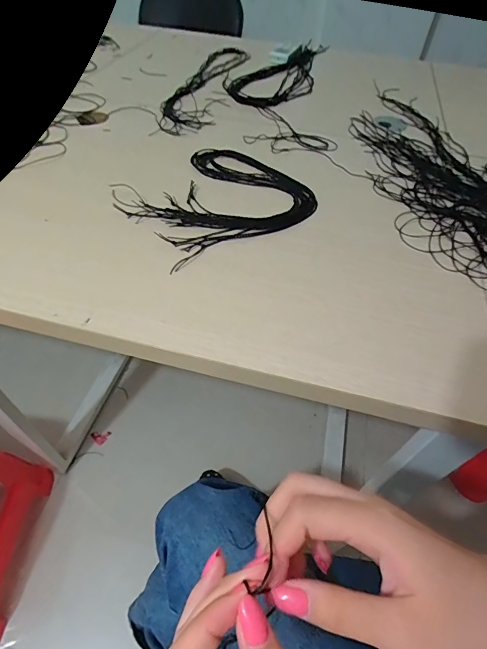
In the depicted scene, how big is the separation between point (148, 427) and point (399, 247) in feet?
2.78

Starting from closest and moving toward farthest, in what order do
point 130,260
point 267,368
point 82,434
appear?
1. point 267,368
2. point 130,260
3. point 82,434

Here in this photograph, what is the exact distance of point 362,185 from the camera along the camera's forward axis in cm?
53.5

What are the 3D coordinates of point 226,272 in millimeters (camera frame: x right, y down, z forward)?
(-19, -57, 407)

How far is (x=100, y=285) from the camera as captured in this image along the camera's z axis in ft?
1.28

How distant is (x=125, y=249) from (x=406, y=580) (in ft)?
1.28

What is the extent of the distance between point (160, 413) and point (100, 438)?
7.29 inches

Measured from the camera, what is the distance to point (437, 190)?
515 millimetres

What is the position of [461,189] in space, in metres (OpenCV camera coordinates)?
(0.305, -0.189, 0.522)

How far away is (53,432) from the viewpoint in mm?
997

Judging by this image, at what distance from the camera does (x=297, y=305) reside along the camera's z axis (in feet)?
1.25

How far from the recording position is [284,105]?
715 mm

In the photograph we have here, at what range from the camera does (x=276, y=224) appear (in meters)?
0.46

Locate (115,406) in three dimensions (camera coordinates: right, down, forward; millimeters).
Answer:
(-366, 235, 1065)

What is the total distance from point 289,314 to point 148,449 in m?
0.82

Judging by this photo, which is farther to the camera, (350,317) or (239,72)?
(239,72)

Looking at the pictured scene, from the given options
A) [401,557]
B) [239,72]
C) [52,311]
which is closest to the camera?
[401,557]

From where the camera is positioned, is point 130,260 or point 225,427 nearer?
point 130,260

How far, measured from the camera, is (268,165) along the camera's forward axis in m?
0.57

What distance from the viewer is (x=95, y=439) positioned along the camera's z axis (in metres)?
1.05

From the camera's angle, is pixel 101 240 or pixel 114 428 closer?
pixel 101 240

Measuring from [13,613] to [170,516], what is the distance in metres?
0.74

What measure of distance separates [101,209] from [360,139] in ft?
1.47
